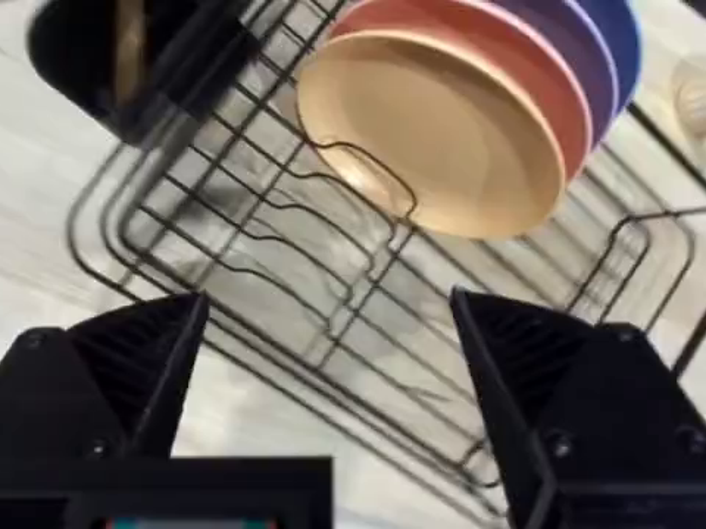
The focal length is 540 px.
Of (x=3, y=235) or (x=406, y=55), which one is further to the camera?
(x=3, y=235)

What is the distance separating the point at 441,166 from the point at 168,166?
19.1cm

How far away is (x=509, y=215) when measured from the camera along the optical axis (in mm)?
356

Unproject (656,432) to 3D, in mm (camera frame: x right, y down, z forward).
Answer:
(65, 36, 119)

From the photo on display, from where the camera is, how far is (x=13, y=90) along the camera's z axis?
33.9cm

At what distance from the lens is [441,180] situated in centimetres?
38.0

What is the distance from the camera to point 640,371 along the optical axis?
136mm

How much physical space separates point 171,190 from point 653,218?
1.403ft

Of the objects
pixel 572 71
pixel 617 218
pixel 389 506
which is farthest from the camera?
pixel 617 218

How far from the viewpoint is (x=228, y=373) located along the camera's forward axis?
40.1 cm

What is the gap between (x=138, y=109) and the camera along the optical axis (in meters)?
0.269

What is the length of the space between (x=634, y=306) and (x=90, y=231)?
1.538 ft

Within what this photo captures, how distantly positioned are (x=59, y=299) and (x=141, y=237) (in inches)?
2.73

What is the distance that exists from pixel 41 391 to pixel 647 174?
1.715ft

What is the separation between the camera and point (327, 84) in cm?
34.6

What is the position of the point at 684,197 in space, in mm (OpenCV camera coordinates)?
(311, -63, 522)

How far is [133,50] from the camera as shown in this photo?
0.834 feet

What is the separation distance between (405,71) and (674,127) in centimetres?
32.4

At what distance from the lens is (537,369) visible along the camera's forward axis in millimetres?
144

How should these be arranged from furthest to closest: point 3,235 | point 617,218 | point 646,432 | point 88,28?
point 617,218, point 3,235, point 88,28, point 646,432

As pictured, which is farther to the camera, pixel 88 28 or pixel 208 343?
pixel 208 343

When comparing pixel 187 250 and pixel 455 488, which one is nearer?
pixel 187 250

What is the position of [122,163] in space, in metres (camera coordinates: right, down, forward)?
(-0.160, -0.070, 0.364)
